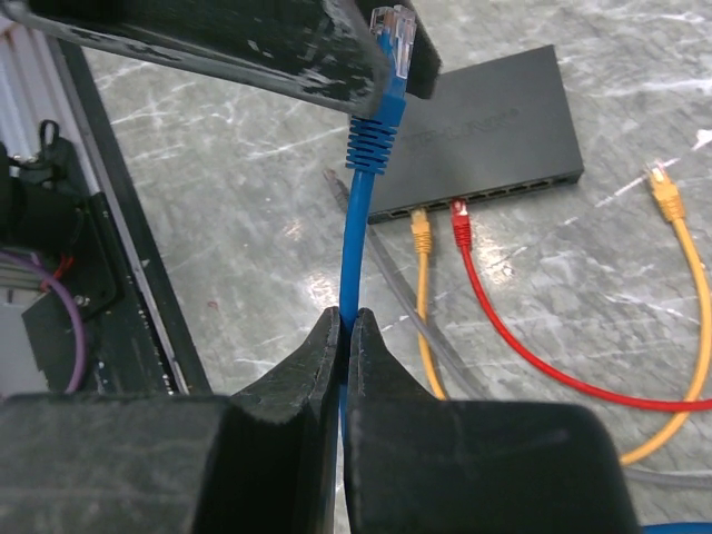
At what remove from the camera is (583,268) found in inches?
11.91

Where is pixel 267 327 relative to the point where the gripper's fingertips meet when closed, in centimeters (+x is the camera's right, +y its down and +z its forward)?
(-7.5, 3.4, 21.3)

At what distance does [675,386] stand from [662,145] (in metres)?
0.164

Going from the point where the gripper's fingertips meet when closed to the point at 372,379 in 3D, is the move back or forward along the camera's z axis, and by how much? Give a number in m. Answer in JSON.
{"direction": "back", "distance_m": 0.063}

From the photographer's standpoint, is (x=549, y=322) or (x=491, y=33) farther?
(x=491, y=33)

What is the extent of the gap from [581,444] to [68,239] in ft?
1.600

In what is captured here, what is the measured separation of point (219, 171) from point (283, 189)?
0.070 m

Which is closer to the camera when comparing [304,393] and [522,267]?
[304,393]

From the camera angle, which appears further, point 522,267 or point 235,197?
point 235,197

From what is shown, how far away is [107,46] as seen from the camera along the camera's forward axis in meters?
0.098

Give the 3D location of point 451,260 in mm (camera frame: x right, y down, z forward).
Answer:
(65, -3, 329)

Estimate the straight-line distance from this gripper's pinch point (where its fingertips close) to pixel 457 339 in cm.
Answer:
18.7

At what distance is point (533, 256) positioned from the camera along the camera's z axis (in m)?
0.314

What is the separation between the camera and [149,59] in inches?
3.93

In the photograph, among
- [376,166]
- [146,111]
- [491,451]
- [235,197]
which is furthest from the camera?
[146,111]

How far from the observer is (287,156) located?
0.387 meters

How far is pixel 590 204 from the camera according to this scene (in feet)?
1.015

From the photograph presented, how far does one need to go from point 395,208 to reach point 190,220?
20.0cm

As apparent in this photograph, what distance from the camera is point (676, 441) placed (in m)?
0.269

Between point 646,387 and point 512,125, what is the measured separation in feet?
0.646

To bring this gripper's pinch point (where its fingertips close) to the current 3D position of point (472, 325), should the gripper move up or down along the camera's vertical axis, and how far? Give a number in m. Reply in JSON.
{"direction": "down", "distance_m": 0.025}

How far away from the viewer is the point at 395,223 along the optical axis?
0.347 m

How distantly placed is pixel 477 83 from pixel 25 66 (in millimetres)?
525

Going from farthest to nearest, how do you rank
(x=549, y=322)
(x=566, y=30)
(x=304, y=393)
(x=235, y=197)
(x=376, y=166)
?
1. (x=235, y=197)
2. (x=566, y=30)
3. (x=549, y=322)
4. (x=376, y=166)
5. (x=304, y=393)

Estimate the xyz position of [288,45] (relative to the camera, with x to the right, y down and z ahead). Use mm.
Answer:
(-17, -49, 97)

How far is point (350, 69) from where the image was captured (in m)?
0.096

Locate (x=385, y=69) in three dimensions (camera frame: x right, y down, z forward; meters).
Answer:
(0.005, -0.043, 0.096)
